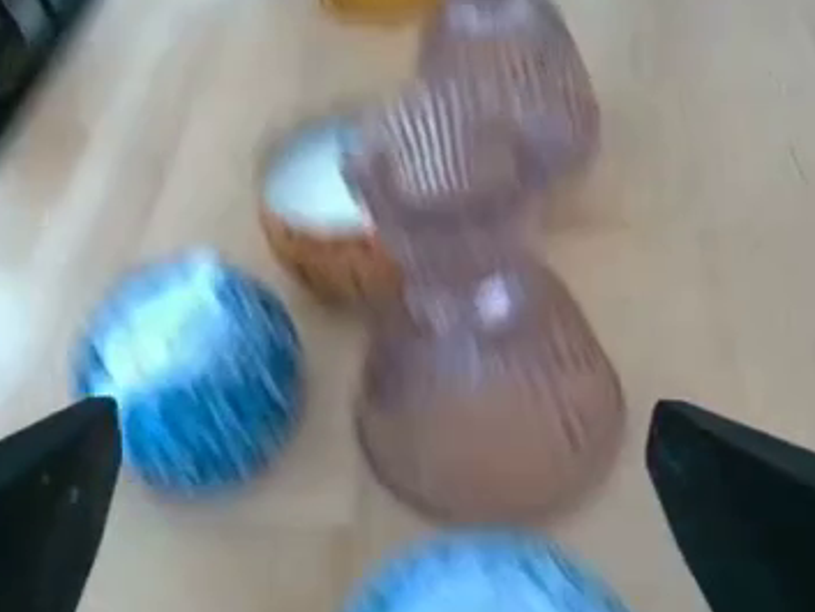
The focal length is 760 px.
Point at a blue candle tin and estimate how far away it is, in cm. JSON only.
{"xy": [190, 347], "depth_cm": 18.4}
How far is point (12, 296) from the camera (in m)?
0.271
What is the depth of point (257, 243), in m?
0.258
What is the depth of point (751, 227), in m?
0.215
